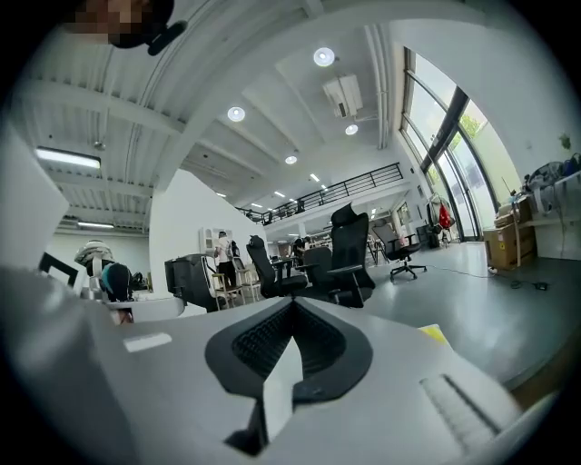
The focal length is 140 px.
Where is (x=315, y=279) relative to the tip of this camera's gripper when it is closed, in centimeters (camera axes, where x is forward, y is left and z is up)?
(117.0, -22.1, -41.8)

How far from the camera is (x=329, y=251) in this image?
139.7 centimetres

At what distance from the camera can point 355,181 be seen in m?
5.504

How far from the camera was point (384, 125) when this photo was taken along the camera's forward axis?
12.033 ft

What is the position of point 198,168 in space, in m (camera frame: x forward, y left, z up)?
(5.572, 4.630, 3.033)

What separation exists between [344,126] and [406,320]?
6627 millimetres

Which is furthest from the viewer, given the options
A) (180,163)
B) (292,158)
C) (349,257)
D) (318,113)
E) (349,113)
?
(292,158)

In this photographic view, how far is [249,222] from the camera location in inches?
202.55

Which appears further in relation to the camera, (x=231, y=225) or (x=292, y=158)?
(x=292, y=158)

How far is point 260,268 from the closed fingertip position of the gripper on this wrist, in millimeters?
1513

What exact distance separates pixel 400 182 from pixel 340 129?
331.6 centimetres

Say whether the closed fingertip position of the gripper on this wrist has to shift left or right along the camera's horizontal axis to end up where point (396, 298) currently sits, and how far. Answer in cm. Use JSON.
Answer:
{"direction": "right", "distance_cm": 123.9}

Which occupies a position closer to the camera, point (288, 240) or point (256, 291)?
point (256, 291)

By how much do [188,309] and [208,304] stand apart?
1.333 m

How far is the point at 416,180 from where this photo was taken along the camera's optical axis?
361.4 cm

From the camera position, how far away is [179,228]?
2621 millimetres

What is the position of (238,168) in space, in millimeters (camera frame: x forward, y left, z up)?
(6669, 2937, 3320)

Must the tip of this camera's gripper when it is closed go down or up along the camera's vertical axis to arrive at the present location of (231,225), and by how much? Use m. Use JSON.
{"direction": "up", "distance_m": 0.214}

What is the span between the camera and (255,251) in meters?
1.685

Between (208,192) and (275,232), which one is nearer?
(208,192)

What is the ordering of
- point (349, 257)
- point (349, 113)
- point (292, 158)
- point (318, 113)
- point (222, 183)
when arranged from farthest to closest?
point (222, 183), point (292, 158), point (318, 113), point (349, 113), point (349, 257)

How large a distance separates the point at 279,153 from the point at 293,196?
2372 millimetres

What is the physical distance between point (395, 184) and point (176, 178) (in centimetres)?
719.4

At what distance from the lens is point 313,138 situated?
5577mm

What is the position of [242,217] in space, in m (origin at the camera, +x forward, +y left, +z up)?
(4.879, 1.865, 0.485)

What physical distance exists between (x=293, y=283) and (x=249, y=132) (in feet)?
20.164

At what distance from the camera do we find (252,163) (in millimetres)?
6691
